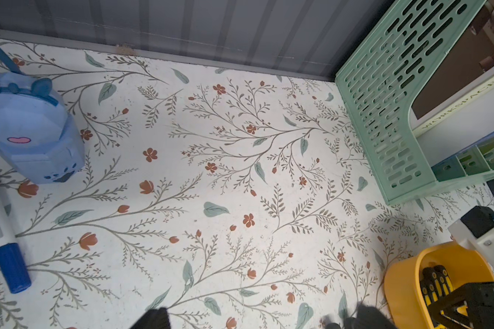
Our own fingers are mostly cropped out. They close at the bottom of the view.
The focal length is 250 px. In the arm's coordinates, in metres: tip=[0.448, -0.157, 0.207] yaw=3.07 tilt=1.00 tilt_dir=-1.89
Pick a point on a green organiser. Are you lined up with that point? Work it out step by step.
Green organiser: at (388, 69)
Where the gripper would land if lowered vertically: (191, 320)
Gap right in the image ~ 0.244 m
Gap up in the image ~ 0.319 m
Image right, in the arm's axes = (cos(yaw), sin(yaw)) = (cos(3.07), sin(3.07)) = (-0.997, 0.072)
Image up, in the arm's axes = (-sin(yaw), cos(yaw)) = (-0.072, -0.997)
Move = gap right * image right + gap up * image up = 0.244 * (-0.997, 0.072) + 0.319 * (-0.072, -0.997) = (-0.266, -0.300) m
New position = tip + move = (0.448, -0.157) + (-0.266, -0.300) = (0.182, -0.457) m
Distance to move = sqrt((-0.266)**2 + (-0.300)**2) = 0.401 m
Lined up (within 0.02 m)? 0.401 >= 0.02, so no
